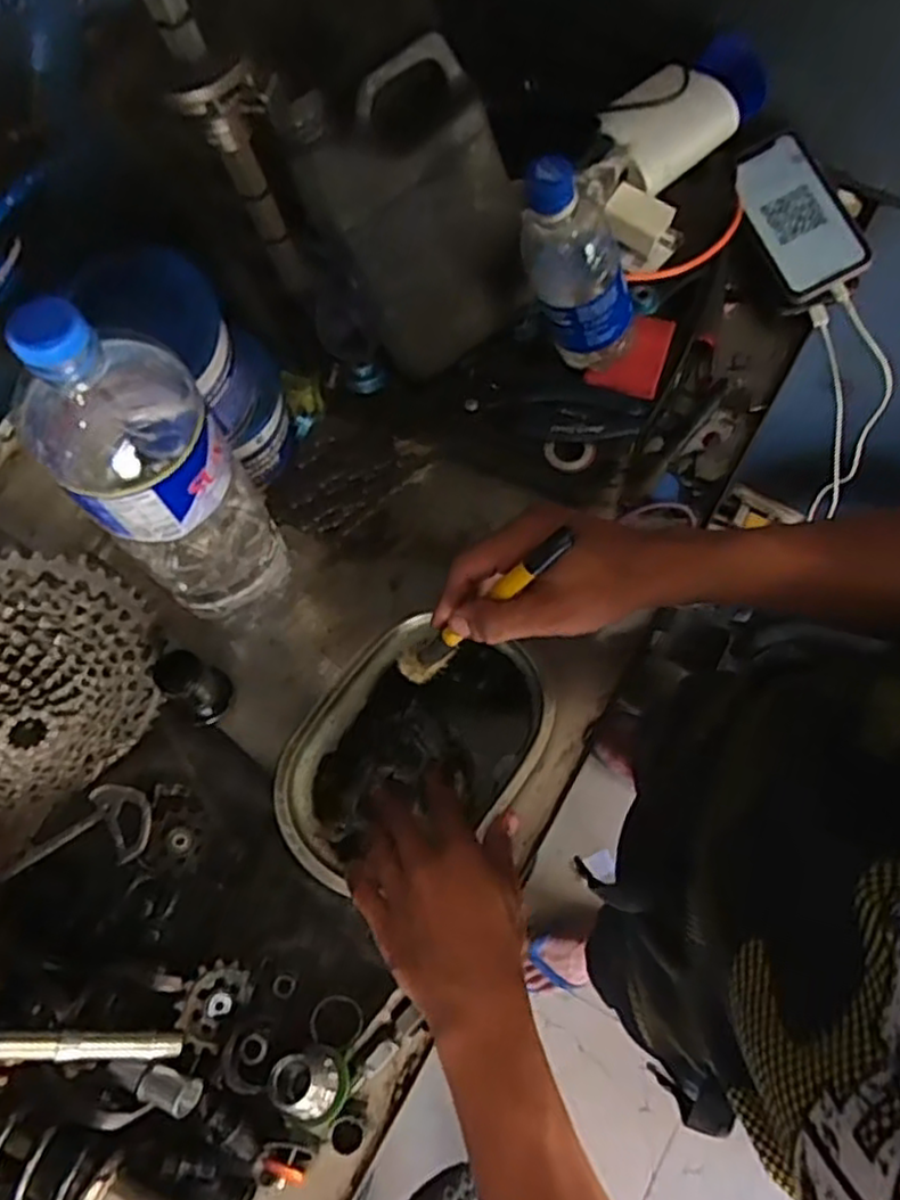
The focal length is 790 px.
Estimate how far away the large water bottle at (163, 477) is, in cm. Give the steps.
Edge pixels: (21, 305), (272, 598)
Physical size ~ 23.5 cm
Size in pixels = sqrt((272 - 21)**2 + (598 - 305)**2) = 386 px
Distance from the camera = focal length * physical size / size in pixels = 790 * 23.5 / 386 = 48.1 cm
